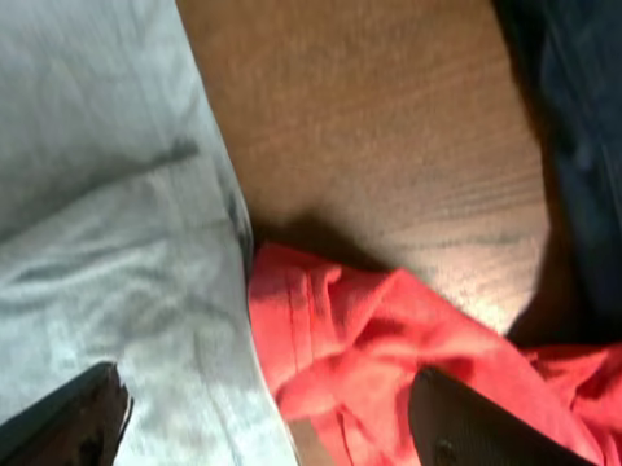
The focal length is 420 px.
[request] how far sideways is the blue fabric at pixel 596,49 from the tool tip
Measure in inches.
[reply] Around 4 inches right.
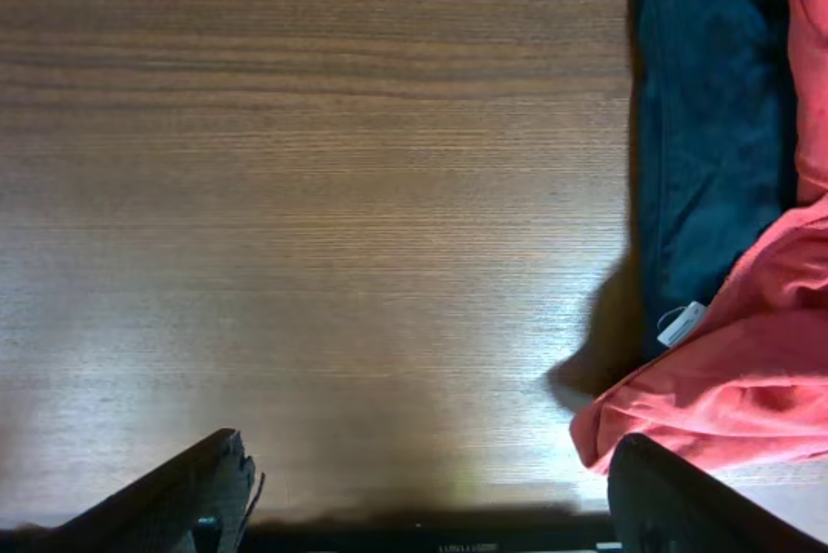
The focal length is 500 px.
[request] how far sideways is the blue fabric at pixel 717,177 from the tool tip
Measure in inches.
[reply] Around 6 inches right.
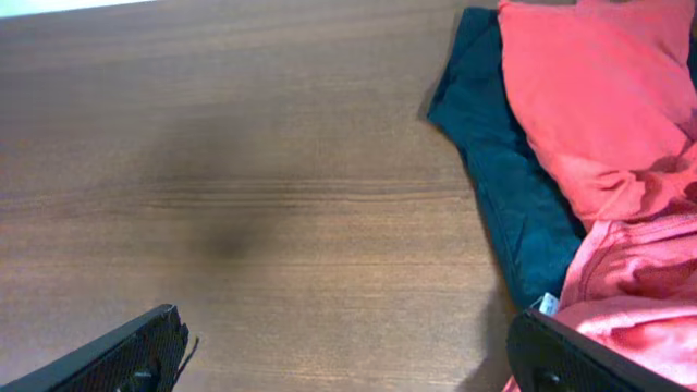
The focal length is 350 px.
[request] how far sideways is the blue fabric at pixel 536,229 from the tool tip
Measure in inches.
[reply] Around 7 inches right.
